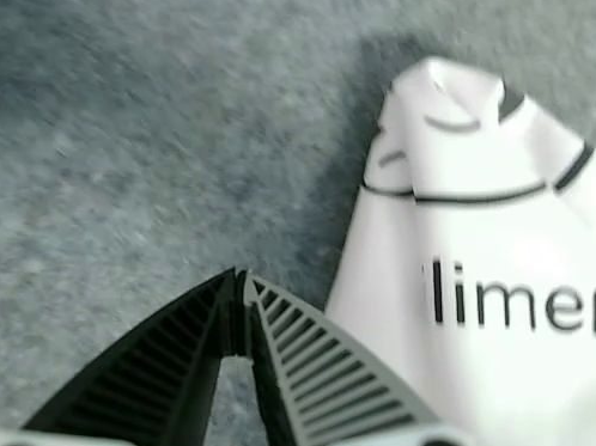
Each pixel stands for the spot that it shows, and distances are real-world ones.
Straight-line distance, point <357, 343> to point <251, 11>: 0.133 m.
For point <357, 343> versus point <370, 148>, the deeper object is point <370, 148>.
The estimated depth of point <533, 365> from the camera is 0.163 m.
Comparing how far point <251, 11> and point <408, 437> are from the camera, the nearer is point <408, 437>.
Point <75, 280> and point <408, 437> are 0.133 m apart.
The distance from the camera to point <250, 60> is 0.189 m.
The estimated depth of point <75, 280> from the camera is 0.177 m.
